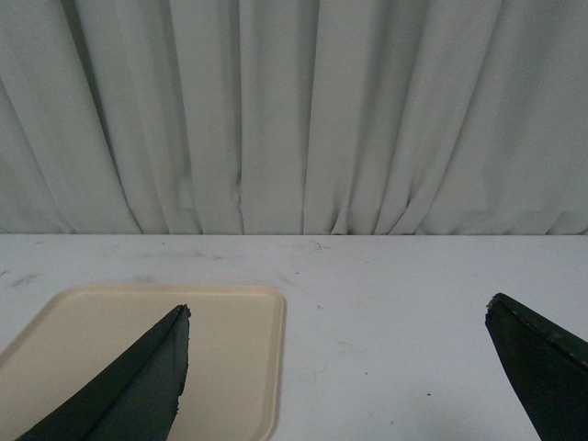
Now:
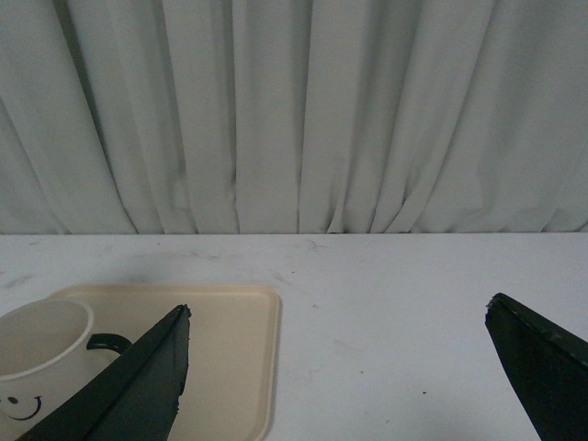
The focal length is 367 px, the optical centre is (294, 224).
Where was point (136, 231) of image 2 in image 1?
[141, 231]
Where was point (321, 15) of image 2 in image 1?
[327, 17]
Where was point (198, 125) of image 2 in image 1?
[204, 126]
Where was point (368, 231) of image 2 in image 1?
[373, 232]
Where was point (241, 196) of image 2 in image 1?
[245, 196]
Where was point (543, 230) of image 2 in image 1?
[547, 232]
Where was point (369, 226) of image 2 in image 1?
[374, 227]
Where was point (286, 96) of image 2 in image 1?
[291, 98]
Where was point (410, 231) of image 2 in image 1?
[414, 232]
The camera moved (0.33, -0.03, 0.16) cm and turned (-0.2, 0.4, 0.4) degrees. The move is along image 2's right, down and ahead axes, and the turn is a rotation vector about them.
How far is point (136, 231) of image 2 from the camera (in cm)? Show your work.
In image 1: (141, 231)
Lens distortion: small
Corrected for the turn = (141, 231) rotated by (0.2, -0.4, -0.4) degrees = (138, 231)
Disparity in x = 138 - 136 = 2 px, too small to triangulate
Depth by eye ≈ 63.8 cm
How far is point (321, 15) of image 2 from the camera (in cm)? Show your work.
In image 1: (327, 17)
Lens distortion: small
Corrected for the turn = (327, 17) rotated by (0.2, -0.4, -0.4) degrees = (323, 15)
Disparity in x = 323 - 321 = 2 px, too small to triangulate
Depth by eye ≈ 41.8 cm
